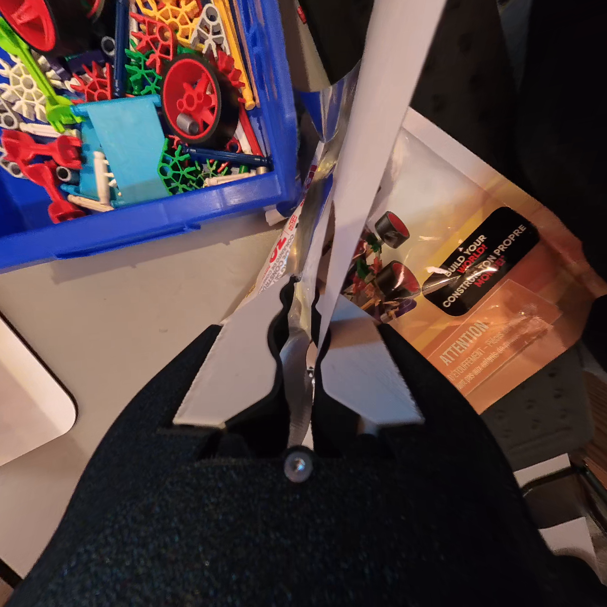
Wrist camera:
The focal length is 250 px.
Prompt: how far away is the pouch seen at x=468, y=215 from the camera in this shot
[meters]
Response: 0.165 m.

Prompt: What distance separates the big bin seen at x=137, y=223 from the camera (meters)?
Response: 0.143 m.

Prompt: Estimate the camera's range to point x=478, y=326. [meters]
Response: 0.184 m.

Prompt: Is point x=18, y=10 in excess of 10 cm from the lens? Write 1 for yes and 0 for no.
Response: 1

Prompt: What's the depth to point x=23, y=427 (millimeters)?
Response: 229 mm.

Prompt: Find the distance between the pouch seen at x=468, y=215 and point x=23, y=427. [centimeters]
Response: 40.2 cm.

